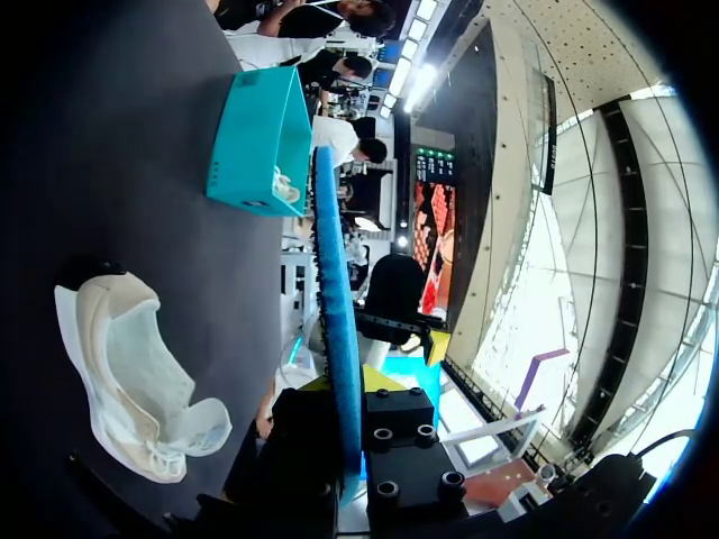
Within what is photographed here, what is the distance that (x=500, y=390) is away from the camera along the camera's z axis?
4120 mm

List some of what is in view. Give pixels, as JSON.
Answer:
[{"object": "insole", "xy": [338, 338]}]

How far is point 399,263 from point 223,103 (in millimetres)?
464

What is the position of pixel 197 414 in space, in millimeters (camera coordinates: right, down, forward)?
(-159, 139, 165)

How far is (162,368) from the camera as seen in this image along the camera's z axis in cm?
16.5

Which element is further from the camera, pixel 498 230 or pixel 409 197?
pixel 409 197

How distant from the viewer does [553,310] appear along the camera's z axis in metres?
3.43

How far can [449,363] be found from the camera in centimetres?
563.1

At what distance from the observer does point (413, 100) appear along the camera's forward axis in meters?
5.48

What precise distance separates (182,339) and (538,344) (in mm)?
5276

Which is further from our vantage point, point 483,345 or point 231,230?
point 483,345

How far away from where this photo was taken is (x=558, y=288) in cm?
338.1

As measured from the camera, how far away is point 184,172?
0.28m

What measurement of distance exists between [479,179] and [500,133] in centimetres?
139.7

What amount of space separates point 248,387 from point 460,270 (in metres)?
6.32

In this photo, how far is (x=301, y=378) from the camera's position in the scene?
118.0cm

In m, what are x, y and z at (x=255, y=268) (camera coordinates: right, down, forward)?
(-0.320, -0.019, 0.703)
